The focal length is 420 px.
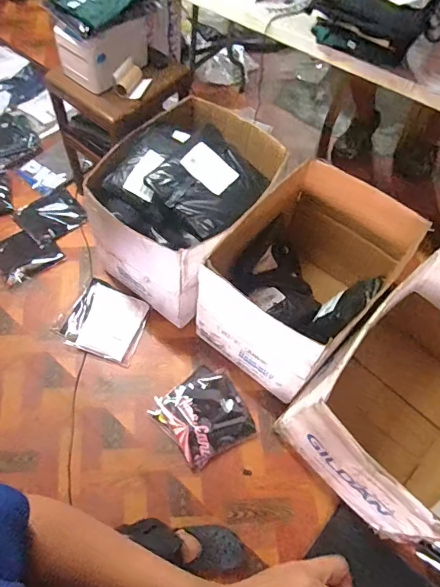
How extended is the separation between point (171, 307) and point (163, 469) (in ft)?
1.782

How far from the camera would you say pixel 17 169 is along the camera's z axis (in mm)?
1866

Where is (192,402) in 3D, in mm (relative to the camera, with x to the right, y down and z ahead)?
(-96, 366, 1372)

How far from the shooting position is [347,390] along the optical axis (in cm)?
146.3

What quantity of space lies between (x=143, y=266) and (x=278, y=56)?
1.326m

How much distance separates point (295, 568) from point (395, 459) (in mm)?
1143

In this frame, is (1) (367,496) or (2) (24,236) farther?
(2) (24,236)

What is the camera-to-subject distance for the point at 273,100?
2205 mm

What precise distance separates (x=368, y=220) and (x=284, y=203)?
0.947ft

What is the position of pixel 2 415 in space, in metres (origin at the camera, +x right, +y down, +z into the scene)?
(-0.746, 0.419, 1.339)

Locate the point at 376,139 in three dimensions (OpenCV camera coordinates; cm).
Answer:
(71.1, -70.2, 211.5)

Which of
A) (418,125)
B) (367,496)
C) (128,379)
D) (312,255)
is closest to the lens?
(367,496)

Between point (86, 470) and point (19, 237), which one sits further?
point (19, 237)

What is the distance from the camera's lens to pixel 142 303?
1580 millimetres

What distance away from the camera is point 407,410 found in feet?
4.584

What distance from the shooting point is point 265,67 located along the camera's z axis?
215.3 centimetres

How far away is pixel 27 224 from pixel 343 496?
1544 millimetres

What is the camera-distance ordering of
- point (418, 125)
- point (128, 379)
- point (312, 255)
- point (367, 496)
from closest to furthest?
point (367, 496) < point (128, 379) < point (312, 255) < point (418, 125)

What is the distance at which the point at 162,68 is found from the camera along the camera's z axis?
139.7 centimetres

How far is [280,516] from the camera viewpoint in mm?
1298

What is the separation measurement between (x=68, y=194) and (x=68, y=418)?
0.975 metres

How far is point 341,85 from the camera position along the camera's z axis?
2092 mm

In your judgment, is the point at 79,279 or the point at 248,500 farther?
the point at 79,279
